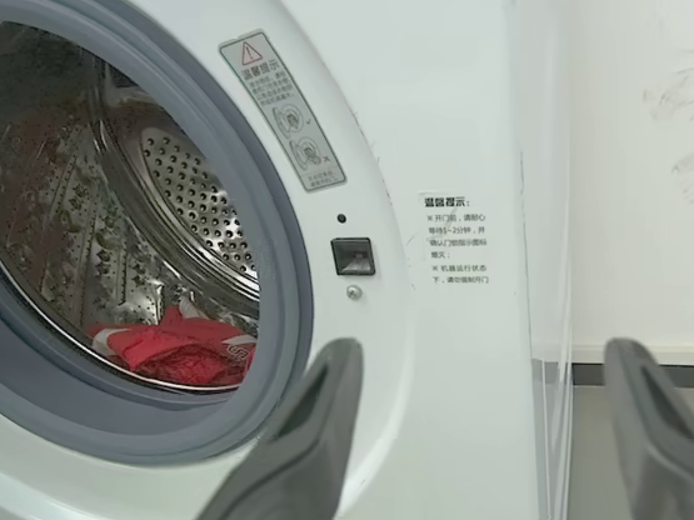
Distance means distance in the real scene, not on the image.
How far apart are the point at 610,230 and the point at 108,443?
2.307 ft

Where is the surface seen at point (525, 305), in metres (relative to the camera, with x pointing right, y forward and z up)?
(0.093, 0.311, -0.023)

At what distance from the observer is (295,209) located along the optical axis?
35.9cm

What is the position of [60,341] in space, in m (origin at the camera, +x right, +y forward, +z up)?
(-0.249, 0.596, -0.074)

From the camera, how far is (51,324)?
0.603m

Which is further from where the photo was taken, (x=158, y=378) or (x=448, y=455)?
(x=158, y=378)

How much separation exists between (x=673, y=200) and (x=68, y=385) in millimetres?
763

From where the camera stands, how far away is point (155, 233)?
904 mm

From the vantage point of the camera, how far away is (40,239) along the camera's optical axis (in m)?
0.750

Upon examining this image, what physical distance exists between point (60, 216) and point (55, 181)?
0.040 metres

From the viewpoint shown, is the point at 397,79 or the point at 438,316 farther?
the point at 438,316

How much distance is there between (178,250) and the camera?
91.4 centimetres

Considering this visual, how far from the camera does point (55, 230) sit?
772 millimetres

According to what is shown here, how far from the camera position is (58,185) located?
31.11 inches

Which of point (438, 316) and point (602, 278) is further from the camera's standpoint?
point (602, 278)

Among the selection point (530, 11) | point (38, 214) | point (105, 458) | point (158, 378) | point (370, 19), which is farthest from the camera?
point (38, 214)

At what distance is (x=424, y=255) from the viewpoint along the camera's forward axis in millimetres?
318

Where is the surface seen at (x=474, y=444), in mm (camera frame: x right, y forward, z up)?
(76, 358, -111)

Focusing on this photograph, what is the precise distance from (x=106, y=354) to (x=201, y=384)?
0.291 ft

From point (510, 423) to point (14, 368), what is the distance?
40.8 centimetres

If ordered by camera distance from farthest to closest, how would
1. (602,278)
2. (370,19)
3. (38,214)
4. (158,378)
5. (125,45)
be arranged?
(602,278), (38,214), (158,378), (125,45), (370,19)

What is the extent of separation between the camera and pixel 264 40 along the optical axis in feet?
1.067

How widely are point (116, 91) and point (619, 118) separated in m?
0.650
